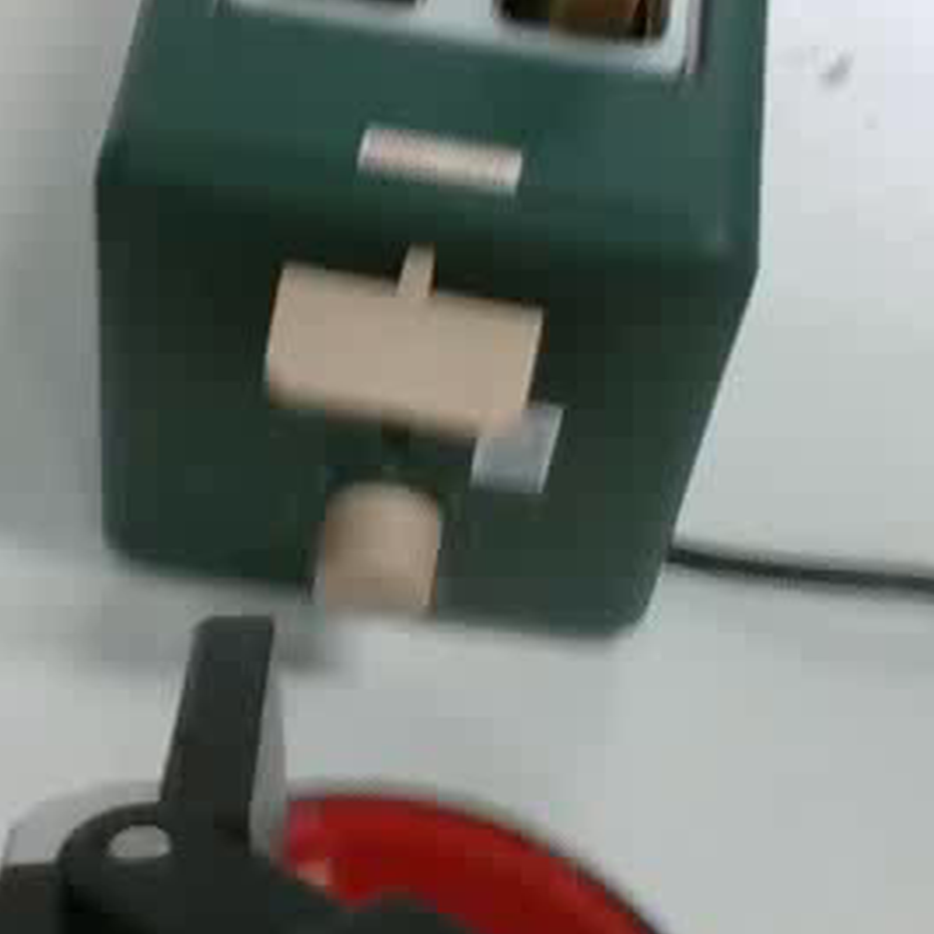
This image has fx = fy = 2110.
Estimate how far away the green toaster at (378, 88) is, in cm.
40.1
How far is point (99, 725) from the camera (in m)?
0.49
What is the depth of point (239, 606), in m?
0.51
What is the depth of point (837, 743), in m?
0.51
